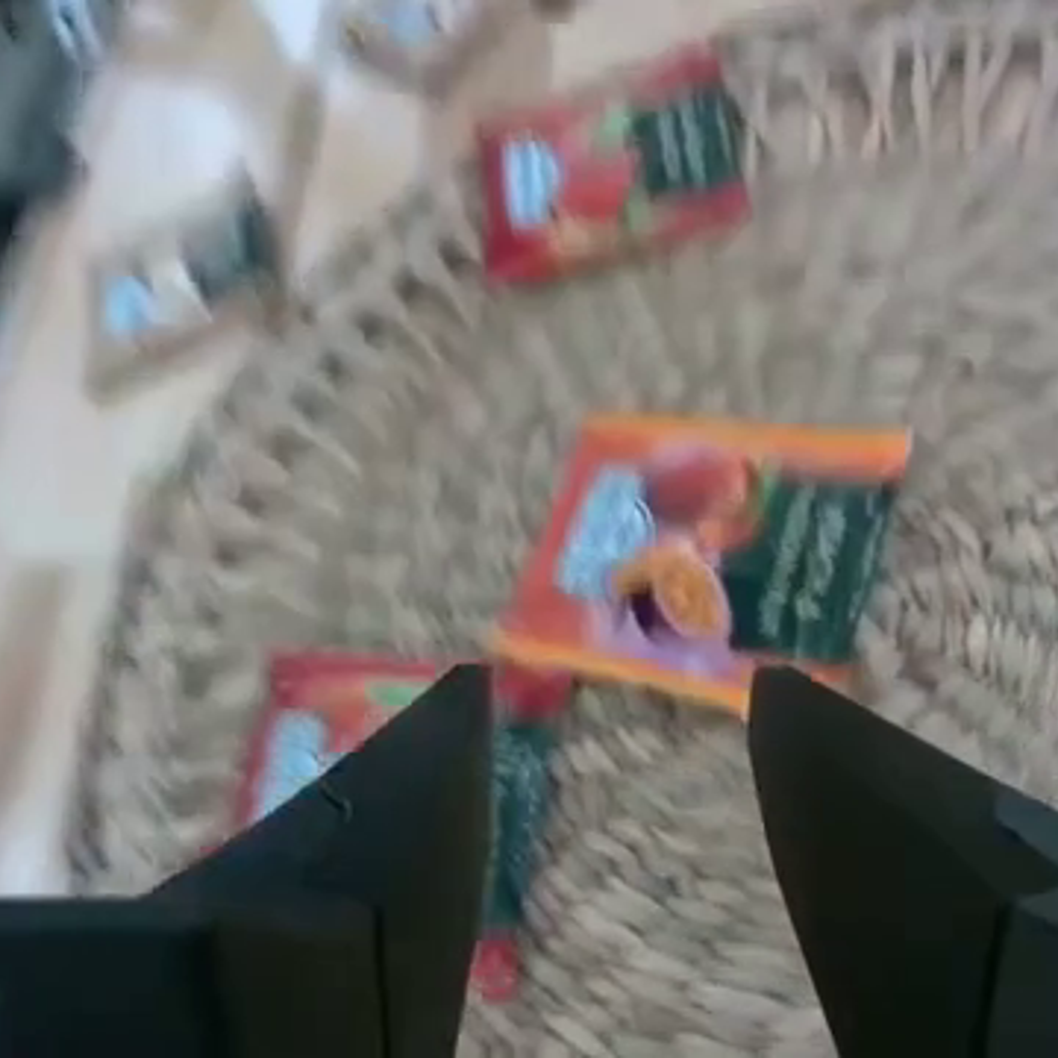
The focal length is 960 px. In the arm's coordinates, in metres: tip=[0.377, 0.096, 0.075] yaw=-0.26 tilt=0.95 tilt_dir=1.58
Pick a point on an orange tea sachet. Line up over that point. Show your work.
Orange tea sachet: at (709, 553)
Where the gripper would land: (739, 849)
Offset right in the picture ≈ 0.001 m
Offset up in the picture ≈ 0.059 m
Picture right, in the arm's axes = (cos(yaw), sin(yaw)) = (cos(-0.26), sin(-0.26)) = (0.966, -0.257)
Picture up, in the arm's axes = (-sin(yaw), cos(yaw)) = (0.257, 0.966)
Move = offset right × picture right + offset up × picture up = 0.001 × (0.966, -0.257) + 0.059 × (0.257, 0.966) = (0.016, 0.057) m
Target = tip + move = (0.377, 0.096) + (0.016, 0.057) = (0.393, 0.153) m
Length of the move = √(0.016² + 0.057²) = 0.059 m
Lined up before the move (within 0.02 m)? 0.059 ≥ 0.02, so no
